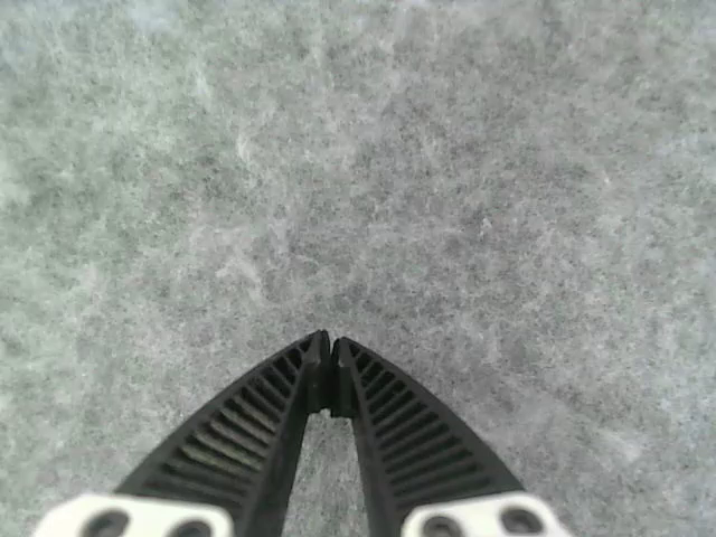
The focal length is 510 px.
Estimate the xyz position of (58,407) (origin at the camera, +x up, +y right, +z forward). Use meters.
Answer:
(-0.039, -0.078, 0.136)

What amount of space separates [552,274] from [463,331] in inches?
1.14

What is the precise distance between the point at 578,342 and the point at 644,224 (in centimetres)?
3.8

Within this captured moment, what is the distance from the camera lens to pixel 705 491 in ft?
0.43

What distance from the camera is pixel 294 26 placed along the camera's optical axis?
14.7cm

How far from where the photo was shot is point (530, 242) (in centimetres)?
14.0

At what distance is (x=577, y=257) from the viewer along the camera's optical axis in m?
0.14

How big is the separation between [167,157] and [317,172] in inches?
1.68

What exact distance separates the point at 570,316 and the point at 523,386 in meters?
0.02

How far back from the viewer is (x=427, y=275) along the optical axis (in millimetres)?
140

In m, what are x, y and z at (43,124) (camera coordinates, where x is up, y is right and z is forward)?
(0.039, -0.088, 0.146)

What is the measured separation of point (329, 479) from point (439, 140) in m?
0.10

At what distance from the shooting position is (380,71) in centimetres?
14.5

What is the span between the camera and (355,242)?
141 mm

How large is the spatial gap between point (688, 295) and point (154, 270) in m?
0.15

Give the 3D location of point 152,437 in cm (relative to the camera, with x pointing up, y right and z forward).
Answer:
(-4.6, -5.3, 13.5)

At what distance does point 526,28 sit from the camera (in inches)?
5.72

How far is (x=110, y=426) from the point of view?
135 mm
